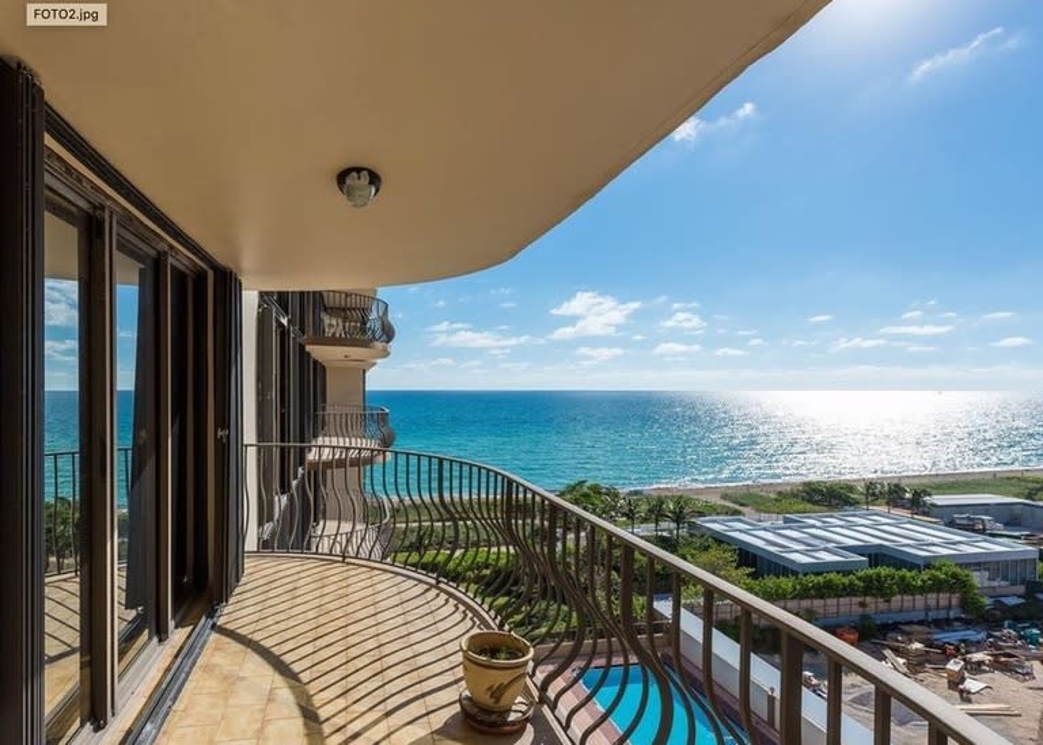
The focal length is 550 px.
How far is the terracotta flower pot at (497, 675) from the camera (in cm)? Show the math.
Edges: (497, 630), (497, 711)
True size ≈ 32.0 cm
Size in pixels = 711 - 630 = 81 px
Depth = focal length · true size / size in pixels = 550 · 32.0 / 81 = 217.3 cm
